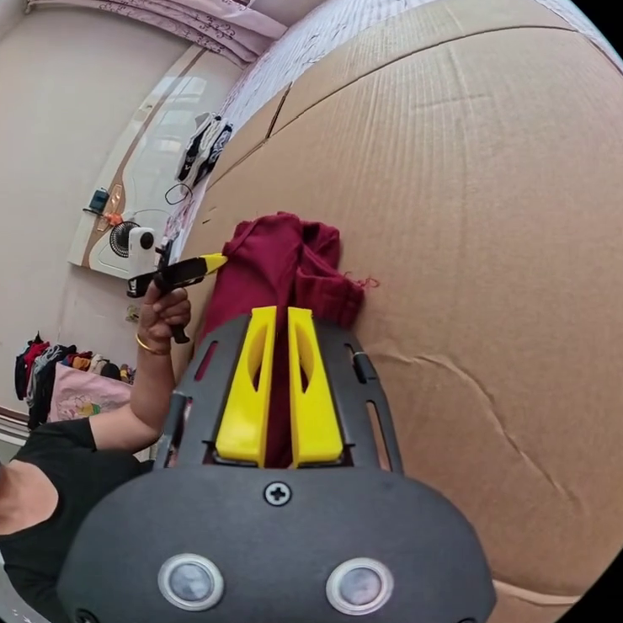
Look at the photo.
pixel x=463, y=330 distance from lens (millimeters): 161
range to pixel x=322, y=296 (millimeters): 225
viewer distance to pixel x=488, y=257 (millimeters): 157
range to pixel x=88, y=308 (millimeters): 1420
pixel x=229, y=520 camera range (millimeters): 37
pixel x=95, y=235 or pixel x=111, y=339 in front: pixel x=95, y=235
